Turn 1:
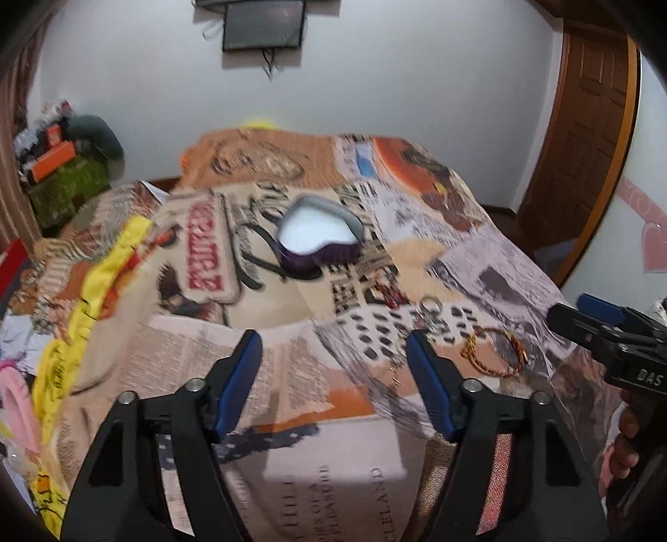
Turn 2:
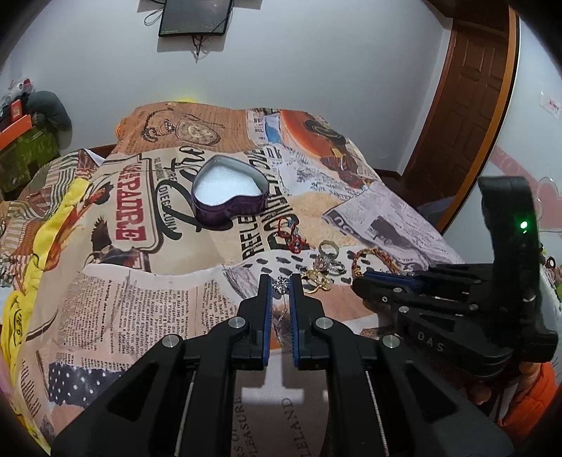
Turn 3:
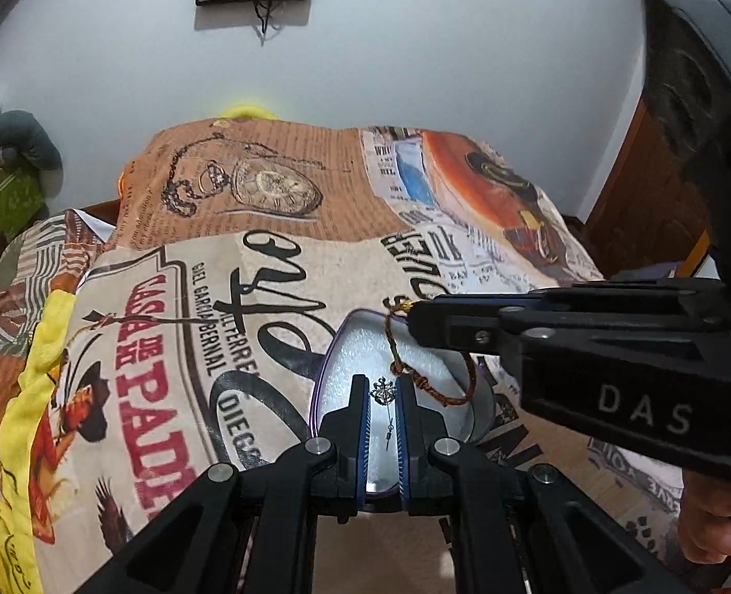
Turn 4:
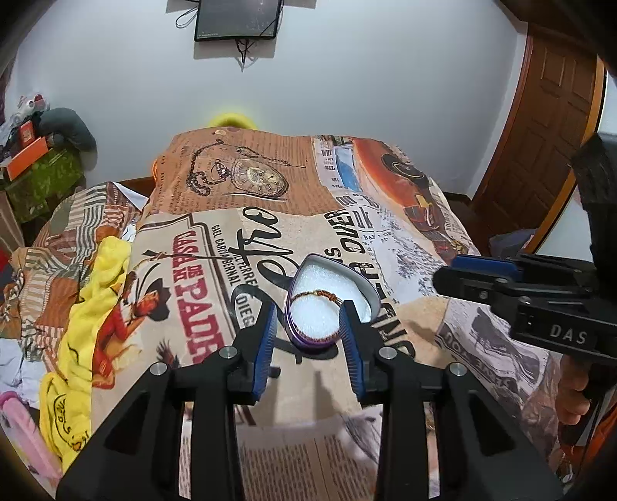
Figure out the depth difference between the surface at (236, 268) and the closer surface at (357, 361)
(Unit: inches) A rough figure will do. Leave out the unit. 8
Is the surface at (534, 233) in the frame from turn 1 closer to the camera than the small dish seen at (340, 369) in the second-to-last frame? no
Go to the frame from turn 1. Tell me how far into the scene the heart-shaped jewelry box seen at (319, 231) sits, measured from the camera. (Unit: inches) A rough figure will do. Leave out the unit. 12
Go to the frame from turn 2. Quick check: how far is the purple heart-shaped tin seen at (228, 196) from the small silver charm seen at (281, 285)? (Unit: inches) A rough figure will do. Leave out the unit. 5
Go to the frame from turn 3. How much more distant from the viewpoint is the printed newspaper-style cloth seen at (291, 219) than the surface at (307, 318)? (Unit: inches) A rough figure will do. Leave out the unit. 6
